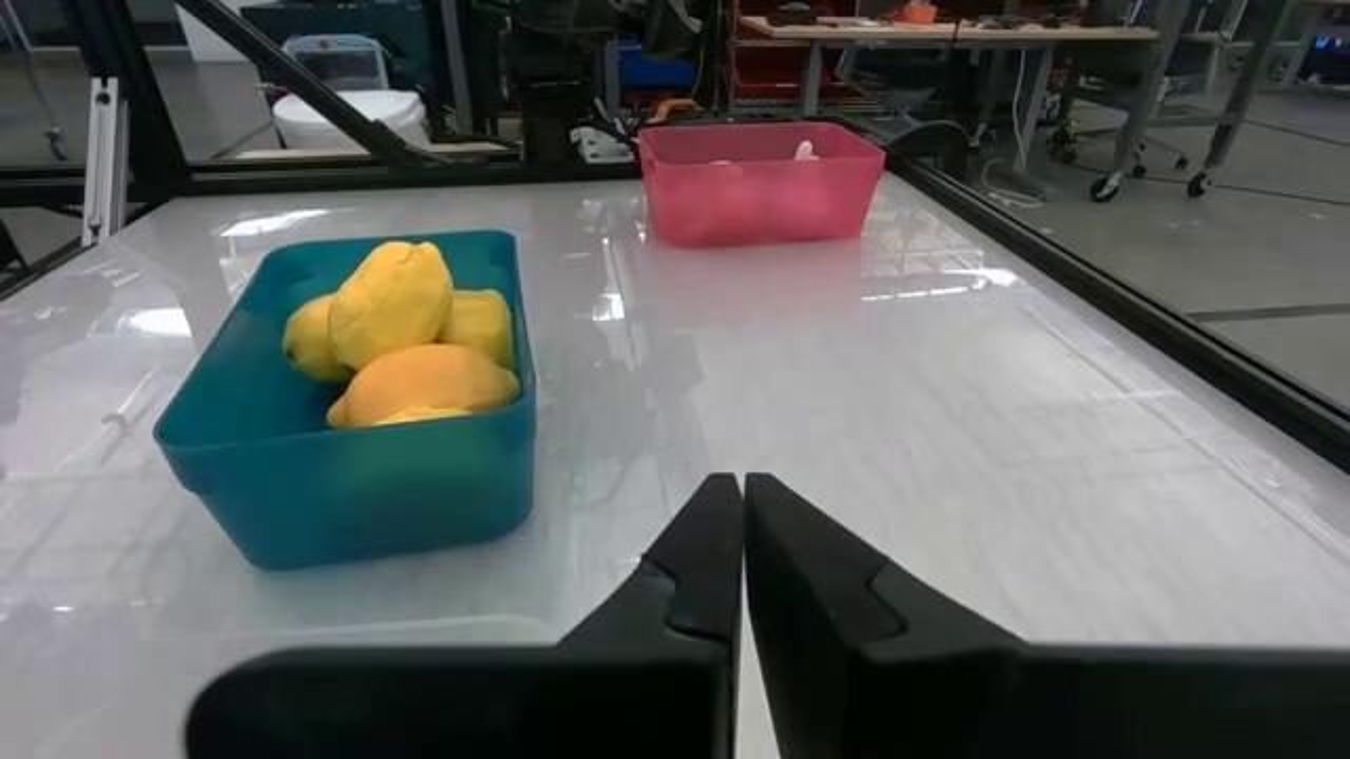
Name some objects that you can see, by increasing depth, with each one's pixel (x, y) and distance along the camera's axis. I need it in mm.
teal plastic bin: [245, 433], 286 mm
yellow lemon: [399, 298], 314 mm
yellow lemon: [306, 344], 331 mm
yellow lemon: [477, 319], 342 mm
pink plastic bin: [707, 184], 513 mm
wooden desk: [830, 28], 3178 mm

